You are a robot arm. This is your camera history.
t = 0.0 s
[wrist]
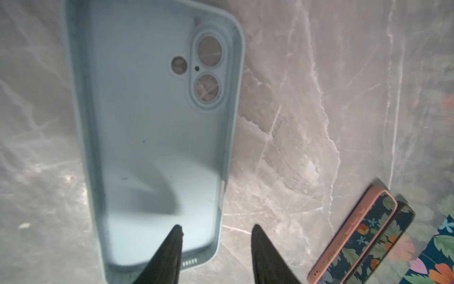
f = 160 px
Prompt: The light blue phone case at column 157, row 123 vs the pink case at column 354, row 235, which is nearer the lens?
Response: the light blue phone case

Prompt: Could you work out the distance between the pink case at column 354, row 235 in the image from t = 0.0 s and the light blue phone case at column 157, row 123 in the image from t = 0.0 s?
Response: 262 mm

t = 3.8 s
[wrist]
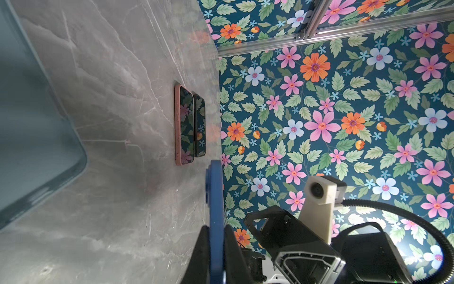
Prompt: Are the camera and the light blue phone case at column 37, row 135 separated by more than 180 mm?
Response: no

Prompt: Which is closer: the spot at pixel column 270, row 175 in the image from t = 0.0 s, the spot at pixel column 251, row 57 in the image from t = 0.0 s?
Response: the spot at pixel column 251, row 57 in the image from t = 0.0 s

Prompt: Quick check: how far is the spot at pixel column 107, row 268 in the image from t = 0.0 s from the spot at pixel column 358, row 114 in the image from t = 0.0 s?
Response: 233 mm

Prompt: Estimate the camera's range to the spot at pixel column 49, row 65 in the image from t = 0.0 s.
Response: 65 mm

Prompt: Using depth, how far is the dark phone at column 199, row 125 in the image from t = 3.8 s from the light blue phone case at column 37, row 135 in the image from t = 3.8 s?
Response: 311 mm

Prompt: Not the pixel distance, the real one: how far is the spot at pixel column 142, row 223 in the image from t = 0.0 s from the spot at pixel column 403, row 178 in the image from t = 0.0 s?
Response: 343 mm

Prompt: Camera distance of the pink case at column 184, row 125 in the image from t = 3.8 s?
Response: 318 mm

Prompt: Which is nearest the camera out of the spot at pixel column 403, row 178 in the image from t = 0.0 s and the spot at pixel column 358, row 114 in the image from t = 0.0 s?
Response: the spot at pixel column 358, row 114 in the image from t = 0.0 s

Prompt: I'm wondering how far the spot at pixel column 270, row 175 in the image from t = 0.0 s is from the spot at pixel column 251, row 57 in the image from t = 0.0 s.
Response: 84 mm

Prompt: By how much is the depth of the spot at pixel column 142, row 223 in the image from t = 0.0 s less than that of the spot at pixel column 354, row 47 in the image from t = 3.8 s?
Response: 562 mm

